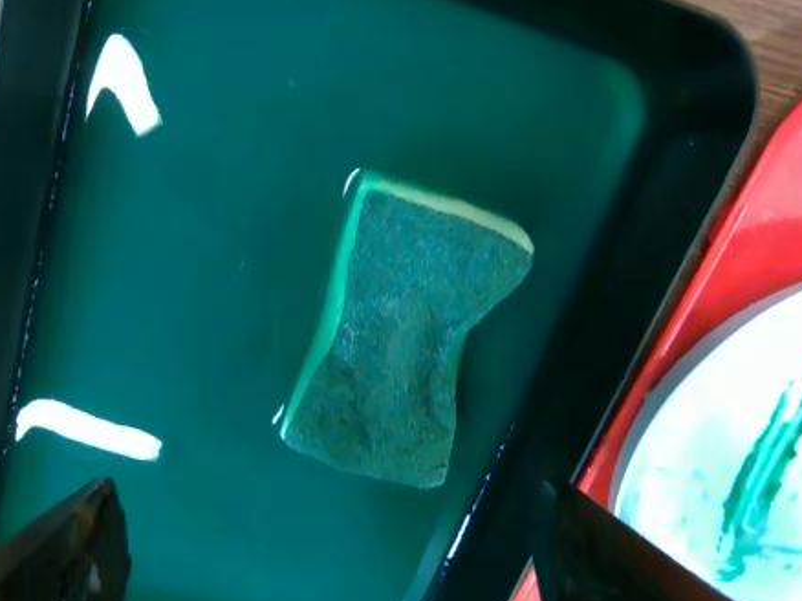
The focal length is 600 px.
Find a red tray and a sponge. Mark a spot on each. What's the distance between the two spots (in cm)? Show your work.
Red tray: pixel (779, 226), depth: about 19.8 cm
Sponge: pixel (403, 325), depth: about 17.7 cm
Gap across the image: about 13.3 cm
Depth gap = 19.8 - 17.7 = 2.1 cm
Straight-line distance = sqrt(gap across the image^2 + depth gap^2) = sqrt(13.3^2 + 2.1^2) = 13.5 cm
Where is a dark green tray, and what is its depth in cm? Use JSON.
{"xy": [204, 187], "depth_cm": 19.1}
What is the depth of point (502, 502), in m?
0.223
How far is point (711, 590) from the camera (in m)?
0.062
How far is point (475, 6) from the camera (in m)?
0.176
